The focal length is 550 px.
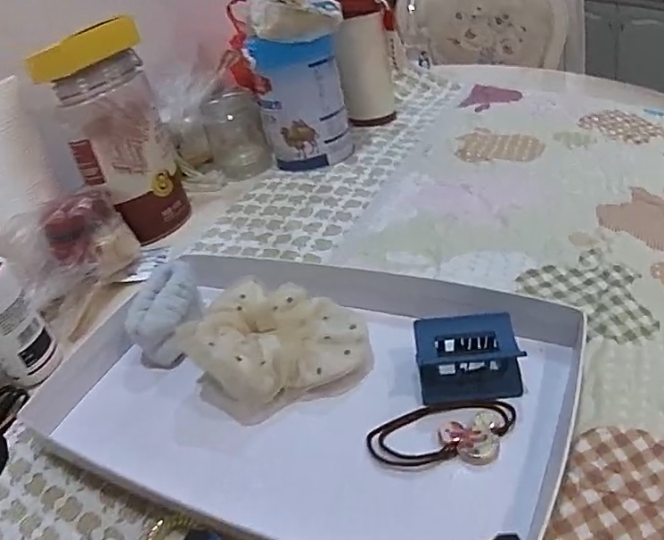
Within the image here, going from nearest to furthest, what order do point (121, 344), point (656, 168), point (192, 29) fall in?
1. point (121, 344)
2. point (656, 168)
3. point (192, 29)

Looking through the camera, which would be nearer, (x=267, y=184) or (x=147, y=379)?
(x=147, y=379)

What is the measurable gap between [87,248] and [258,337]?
252 millimetres

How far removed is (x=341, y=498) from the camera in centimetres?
27.3

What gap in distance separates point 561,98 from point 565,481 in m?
0.69

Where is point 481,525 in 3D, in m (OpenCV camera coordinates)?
(0.076, 0.125, 0.244)

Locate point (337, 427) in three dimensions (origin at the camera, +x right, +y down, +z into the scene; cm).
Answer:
(0.3, 9.3, 31.5)

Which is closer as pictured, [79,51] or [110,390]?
[110,390]

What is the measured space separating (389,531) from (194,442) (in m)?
0.14

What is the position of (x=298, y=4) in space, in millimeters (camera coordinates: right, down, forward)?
(-37, -288, 538)

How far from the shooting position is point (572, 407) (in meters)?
0.26

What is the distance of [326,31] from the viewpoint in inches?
22.22

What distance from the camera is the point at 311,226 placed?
1.776 ft

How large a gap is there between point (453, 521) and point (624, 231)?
13.09 inches

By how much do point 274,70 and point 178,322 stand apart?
33.7 centimetres

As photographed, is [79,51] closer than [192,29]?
Yes

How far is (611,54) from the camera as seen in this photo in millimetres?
2739

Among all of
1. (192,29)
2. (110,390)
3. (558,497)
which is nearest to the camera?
(558,497)

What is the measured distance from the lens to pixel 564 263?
42.2 centimetres

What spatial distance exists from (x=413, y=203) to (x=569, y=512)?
14.02 inches

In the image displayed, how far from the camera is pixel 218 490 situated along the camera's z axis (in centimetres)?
29.1

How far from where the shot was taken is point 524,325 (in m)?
0.35

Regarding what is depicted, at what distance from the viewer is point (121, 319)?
0.42m
